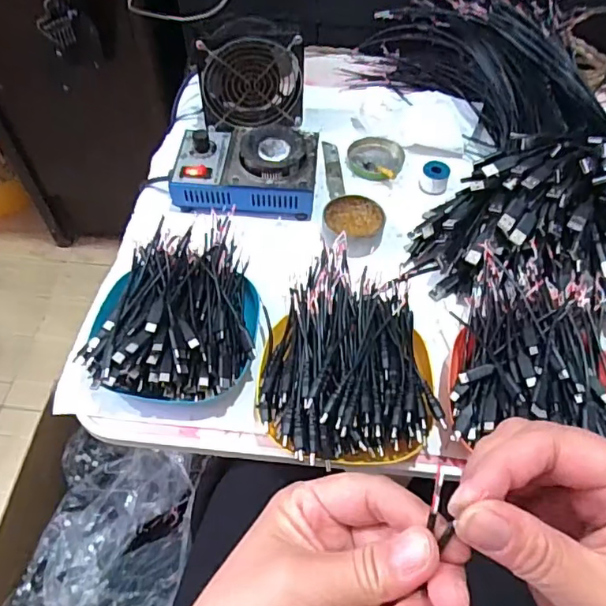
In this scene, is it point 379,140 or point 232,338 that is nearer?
point 232,338

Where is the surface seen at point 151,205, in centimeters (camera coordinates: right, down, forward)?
(-16.7, -10.7, 59.9)

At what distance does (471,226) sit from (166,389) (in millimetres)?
331

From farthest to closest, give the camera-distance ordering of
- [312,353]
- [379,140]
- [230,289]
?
[379,140], [230,289], [312,353]

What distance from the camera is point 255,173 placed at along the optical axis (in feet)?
1.864

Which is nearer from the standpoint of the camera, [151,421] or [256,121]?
[151,421]

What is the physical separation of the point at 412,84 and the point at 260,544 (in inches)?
25.81

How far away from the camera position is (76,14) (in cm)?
78.1

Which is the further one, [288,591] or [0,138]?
[0,138]

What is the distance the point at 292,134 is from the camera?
56.9 centimetres

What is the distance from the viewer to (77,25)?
0.800 meters

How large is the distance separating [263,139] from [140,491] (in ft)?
1.392

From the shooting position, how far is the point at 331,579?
20.4 cm

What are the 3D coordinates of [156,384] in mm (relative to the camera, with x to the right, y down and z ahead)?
(-115, 64, 430)

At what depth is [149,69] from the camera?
0.855 metres

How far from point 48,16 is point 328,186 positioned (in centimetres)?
48.0

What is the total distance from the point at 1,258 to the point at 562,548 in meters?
1.335

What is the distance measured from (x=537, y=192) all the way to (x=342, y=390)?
26.3 centimetres

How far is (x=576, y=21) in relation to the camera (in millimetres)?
702

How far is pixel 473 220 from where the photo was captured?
1.799 ft

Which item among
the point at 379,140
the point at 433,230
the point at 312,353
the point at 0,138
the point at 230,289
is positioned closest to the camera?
the point at 312,353

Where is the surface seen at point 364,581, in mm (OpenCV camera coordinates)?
(23, 104, 203)

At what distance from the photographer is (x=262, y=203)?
568mm
